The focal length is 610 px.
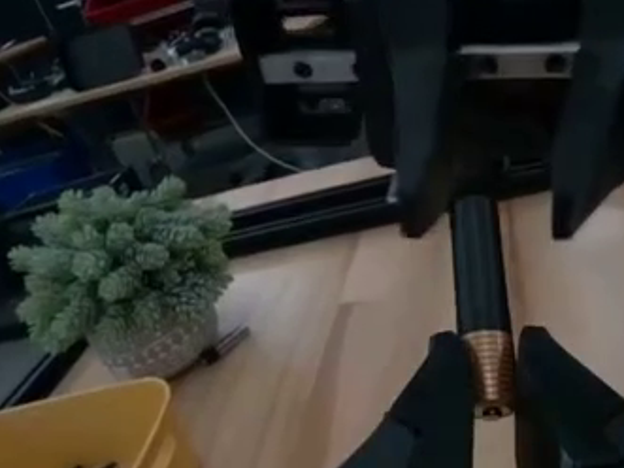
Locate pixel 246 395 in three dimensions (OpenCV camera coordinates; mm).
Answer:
(-44, 113, 434)

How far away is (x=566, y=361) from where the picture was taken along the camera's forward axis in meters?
0.083

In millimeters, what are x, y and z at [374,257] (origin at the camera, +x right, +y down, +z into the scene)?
(55, 21, 532)

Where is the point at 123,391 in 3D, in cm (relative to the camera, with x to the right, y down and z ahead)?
(-11.2, 9.6, 38.8)

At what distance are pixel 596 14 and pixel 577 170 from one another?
0.055 metres

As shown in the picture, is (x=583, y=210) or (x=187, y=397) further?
(x=187, y=397)

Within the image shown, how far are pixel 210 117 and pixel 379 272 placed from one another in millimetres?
2776

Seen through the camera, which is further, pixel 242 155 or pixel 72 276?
pixel 242 155

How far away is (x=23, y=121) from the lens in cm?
309.8

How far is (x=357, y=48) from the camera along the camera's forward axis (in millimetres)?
184

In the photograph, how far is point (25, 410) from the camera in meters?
0.411

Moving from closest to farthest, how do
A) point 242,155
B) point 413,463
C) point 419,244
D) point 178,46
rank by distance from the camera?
1. point 413,463
2. point 419,244
3. point 178,46
4. point 242,155

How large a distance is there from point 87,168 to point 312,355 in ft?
10.089

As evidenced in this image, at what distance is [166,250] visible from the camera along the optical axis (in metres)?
0.434

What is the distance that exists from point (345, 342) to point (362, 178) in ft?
0.863

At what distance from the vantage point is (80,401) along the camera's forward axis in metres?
0.400

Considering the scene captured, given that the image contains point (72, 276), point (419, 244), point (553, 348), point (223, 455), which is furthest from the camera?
point (419, 244)

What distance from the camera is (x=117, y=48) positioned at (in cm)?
277.3

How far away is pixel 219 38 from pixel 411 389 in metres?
2.709

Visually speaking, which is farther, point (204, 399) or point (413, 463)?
point (204, 399)

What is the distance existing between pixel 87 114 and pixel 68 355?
3107 mm

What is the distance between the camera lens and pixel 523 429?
0.070 meters

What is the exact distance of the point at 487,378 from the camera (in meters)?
0.088
